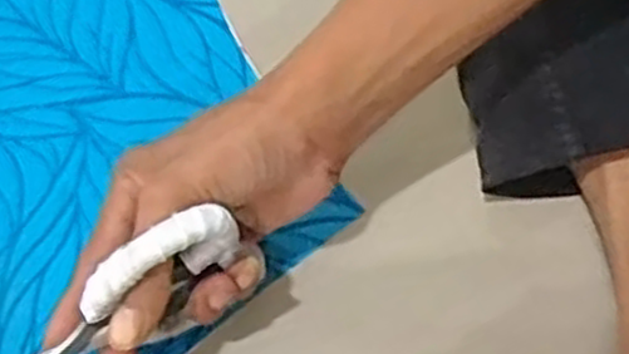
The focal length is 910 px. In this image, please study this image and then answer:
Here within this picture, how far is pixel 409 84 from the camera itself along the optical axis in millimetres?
386

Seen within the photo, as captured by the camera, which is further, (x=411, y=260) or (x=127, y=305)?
(x=411, y=260)

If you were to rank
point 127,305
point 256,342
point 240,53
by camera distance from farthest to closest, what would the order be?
point 240,53
point 256,342
point 127,305

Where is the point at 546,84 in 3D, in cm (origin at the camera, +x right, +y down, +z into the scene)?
(11.1, -4.4, 44.1)

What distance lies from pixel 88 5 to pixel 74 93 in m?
0.06

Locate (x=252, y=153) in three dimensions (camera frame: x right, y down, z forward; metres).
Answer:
(-0.025, -0.009, 0.366)

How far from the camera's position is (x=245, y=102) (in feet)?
1.23

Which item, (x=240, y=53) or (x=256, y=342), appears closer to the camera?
(x=256, y=342)

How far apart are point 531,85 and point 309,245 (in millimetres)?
132

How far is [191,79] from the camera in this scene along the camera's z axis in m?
0.49

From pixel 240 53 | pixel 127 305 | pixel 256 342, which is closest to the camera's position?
pixel 127 305

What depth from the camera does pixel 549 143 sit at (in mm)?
437

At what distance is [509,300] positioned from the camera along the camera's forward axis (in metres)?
0.44

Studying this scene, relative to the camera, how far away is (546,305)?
1.450 feet

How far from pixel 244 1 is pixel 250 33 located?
0.02 metres

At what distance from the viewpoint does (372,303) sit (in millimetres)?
439

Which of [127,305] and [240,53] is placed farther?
[240,53]

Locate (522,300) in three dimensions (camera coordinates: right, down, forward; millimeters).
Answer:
(99, 59, 443)

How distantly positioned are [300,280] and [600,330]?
142 mm

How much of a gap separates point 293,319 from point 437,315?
6.8cm

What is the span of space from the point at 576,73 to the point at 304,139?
14.9 cm

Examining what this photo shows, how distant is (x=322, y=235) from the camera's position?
0.45 meters

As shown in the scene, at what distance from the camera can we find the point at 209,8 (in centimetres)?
51.1
